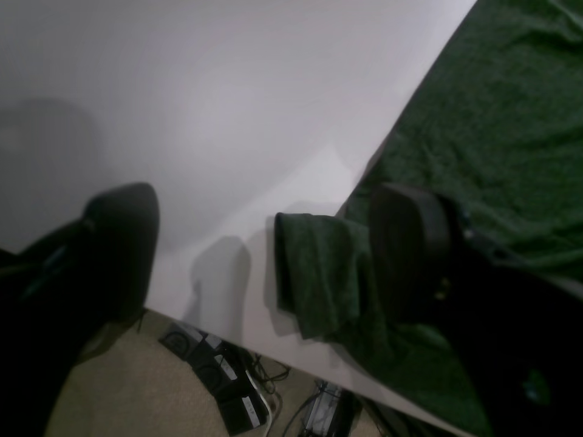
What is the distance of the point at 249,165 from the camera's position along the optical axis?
217mm

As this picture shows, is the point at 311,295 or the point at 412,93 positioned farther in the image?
the point at 412,93

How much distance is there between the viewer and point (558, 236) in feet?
0.772

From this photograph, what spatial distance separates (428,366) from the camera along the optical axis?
212 millimetres

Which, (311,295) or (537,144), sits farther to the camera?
(537,144)

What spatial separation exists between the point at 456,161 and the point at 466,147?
0.51 inches

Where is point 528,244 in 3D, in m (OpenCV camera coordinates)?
(0.159, 0.018, 0.232)

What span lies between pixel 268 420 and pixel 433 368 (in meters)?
0.803

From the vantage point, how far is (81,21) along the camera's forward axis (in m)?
0.214

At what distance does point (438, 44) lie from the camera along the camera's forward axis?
0.799 feet

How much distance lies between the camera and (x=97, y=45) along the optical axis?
21.4cm

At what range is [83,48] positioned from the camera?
0.697 feet

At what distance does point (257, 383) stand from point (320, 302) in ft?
2.681

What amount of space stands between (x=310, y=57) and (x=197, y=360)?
85.1 cm

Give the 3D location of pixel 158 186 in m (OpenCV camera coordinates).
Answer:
(-0.086, -0.021, 0.208)

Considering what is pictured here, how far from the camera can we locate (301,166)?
8.69 inches

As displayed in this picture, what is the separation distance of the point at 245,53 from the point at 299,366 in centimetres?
21.0

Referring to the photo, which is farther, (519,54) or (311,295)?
(519,54)

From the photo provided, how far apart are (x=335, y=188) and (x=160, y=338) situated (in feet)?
2.747

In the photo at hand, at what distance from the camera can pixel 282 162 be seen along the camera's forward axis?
21.9cm

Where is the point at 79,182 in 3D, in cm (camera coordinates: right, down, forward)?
(-13.5, -2.3, 20.1)
